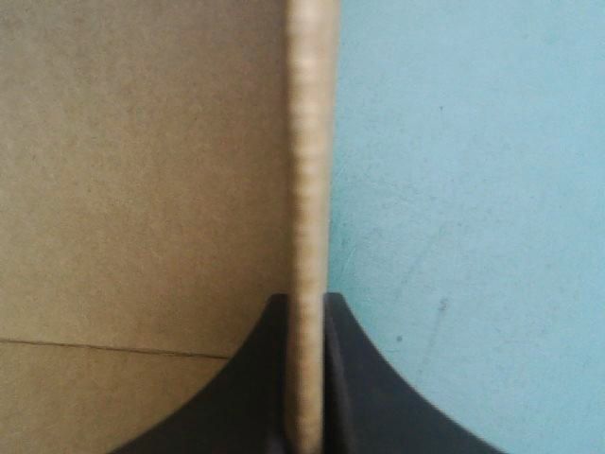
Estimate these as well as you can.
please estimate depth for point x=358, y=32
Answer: 369 mm.
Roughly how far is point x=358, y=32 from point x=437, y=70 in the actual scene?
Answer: 68 mm.
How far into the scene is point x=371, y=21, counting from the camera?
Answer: 370 mm.
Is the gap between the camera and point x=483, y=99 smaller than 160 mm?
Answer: No.
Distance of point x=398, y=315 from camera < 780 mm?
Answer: Yes.
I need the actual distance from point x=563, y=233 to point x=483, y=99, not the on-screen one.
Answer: 113 mm.
